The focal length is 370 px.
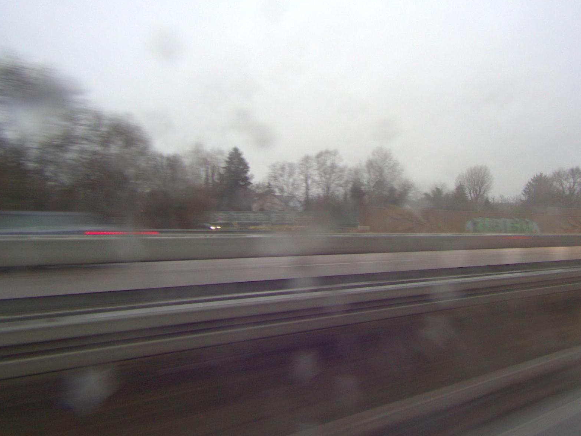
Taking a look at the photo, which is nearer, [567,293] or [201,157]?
[567,293]

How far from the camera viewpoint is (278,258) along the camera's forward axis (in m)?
3.39

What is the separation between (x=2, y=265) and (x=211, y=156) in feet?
129

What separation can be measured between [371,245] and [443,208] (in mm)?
44817

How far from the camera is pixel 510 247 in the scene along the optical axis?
510cm

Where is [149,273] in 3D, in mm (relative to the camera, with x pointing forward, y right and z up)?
(2788, -1062, -398)

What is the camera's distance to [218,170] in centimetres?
4089

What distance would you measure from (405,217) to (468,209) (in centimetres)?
1037

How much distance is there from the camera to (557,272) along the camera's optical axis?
5.26 meters

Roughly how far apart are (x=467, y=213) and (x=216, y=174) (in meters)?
32.0

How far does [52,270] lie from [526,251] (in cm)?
617

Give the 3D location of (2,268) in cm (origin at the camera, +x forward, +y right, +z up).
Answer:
(240, -184, -31)

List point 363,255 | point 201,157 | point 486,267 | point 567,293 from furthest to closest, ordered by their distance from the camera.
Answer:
point 201,157 → point 567,293 → point 486,267 → point 363,255

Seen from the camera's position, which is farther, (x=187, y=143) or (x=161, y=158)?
(x=187, y=143)

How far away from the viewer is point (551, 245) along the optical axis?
5585mm

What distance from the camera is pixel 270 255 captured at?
331 centimetres

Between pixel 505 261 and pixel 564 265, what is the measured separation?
112 centimetres

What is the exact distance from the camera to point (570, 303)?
6.00m

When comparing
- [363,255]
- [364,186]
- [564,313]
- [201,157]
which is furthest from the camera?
[364,186]

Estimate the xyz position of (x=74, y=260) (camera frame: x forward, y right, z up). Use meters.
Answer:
(2.60, -1.51, -0.28)

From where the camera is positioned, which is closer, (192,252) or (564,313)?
(192,252)

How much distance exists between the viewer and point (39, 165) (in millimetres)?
25186

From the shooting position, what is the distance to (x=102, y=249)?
2.66 meters
